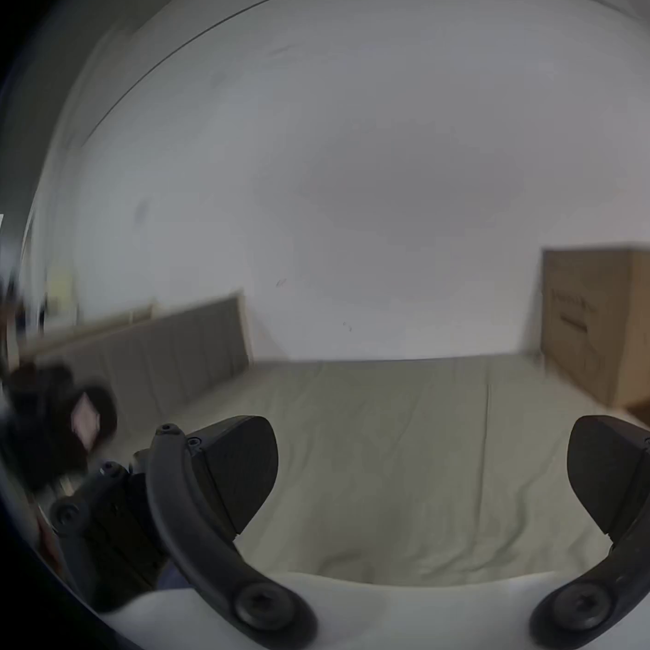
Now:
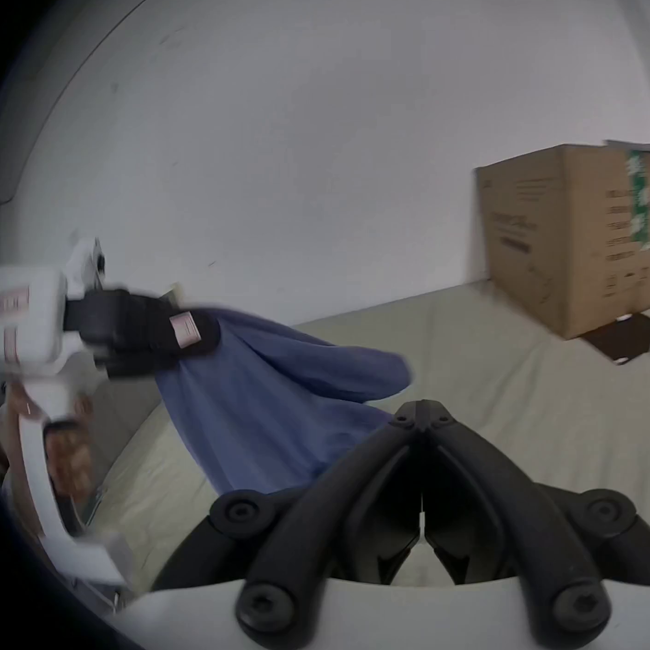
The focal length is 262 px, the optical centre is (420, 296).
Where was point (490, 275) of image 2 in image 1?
[542, 347]
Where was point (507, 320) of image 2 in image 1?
[558, 391]
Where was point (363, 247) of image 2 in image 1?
[431, 304]
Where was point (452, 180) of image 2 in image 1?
[521, 255]
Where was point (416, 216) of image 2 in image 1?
[484, 284]
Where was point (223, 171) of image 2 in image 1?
[310, 204]
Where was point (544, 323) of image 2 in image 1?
[591, 396]
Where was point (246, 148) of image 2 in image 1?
[336, 189]
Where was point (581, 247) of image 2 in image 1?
[634, 331]
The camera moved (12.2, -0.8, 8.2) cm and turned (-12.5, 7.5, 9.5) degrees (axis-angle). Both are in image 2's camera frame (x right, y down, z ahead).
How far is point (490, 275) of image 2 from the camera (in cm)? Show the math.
In image 1: (542, 347)
Lens distortion: too large to triangulate
Estimated depth ≈ 115.2 cm
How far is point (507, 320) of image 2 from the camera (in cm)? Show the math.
In image 1: (558, 391)
Lens distortion: too large to triangulate
Estimated depth ≈ 79.7 cm
